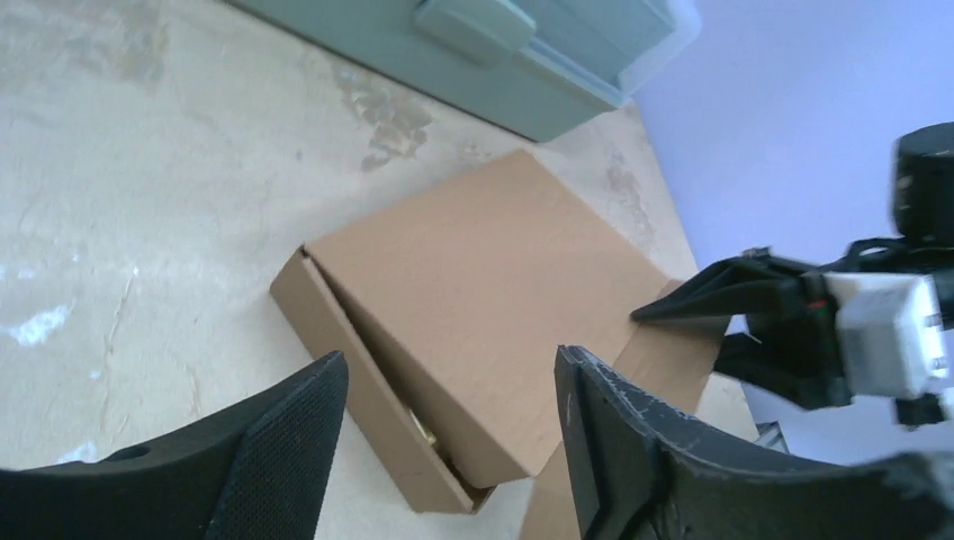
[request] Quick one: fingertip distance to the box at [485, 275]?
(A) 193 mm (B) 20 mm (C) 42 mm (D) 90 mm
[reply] A
